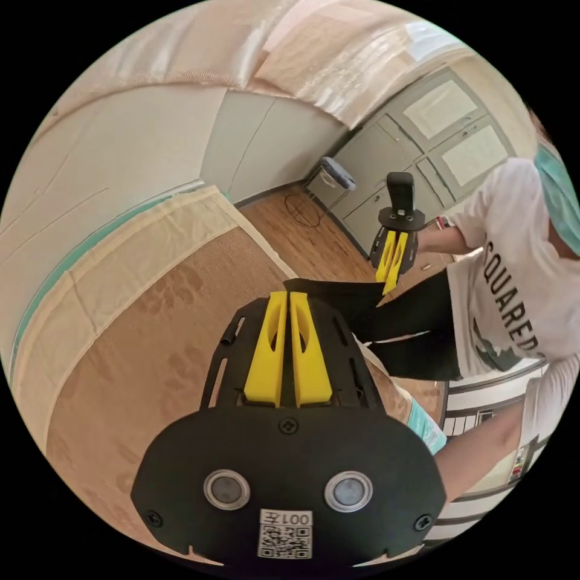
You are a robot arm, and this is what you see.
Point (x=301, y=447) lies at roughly 40 millimetres from the camera.
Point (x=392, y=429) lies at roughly 43 millimetres from the camera.
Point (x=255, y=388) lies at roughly 63 millimetres from the camera.
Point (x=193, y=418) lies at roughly 45 millimetres from the camera.
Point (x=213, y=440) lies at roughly 40 millimetres from the camera.
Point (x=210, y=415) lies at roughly 47 millimetres from the camera.
